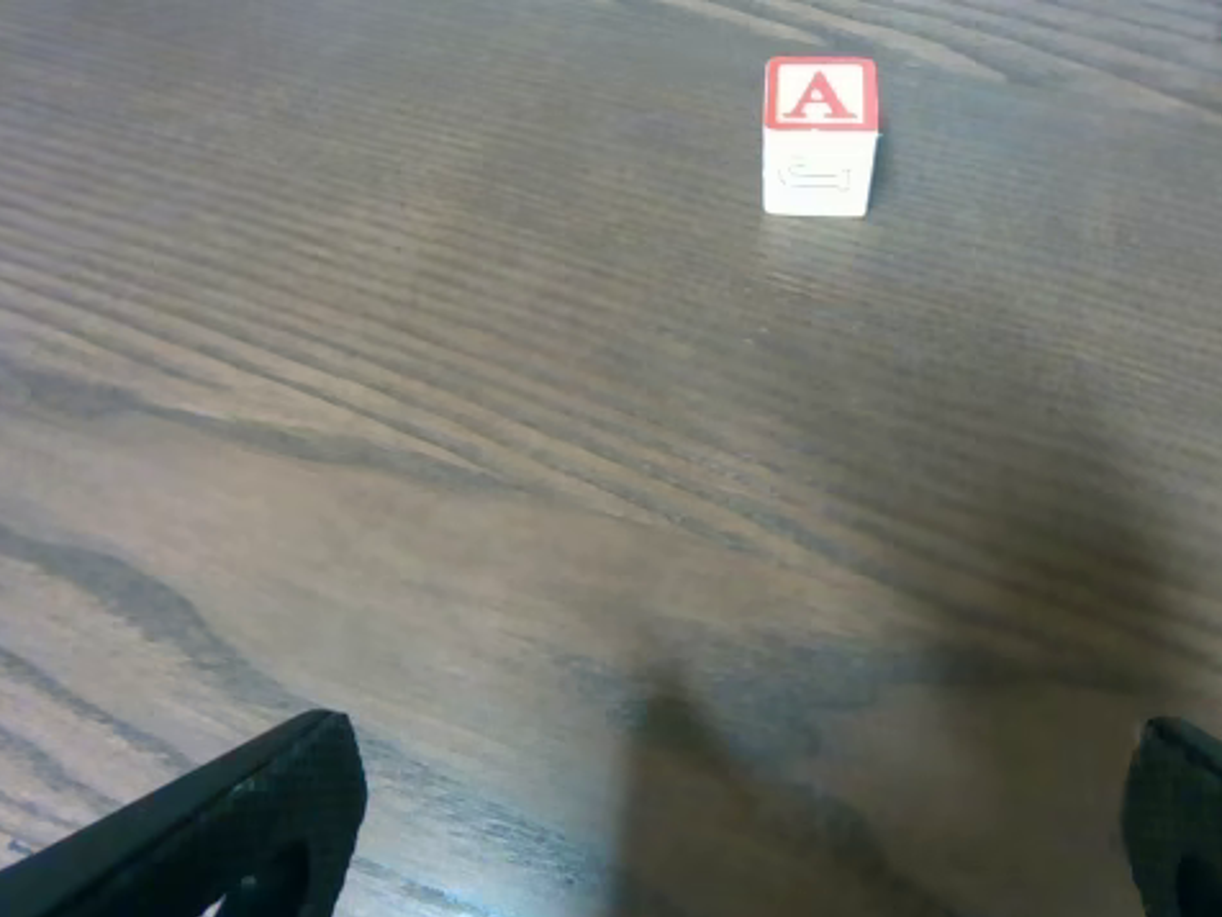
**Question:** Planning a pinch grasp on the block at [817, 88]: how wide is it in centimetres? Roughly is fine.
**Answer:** 3cm

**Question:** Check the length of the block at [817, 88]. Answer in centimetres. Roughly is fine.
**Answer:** 4cm

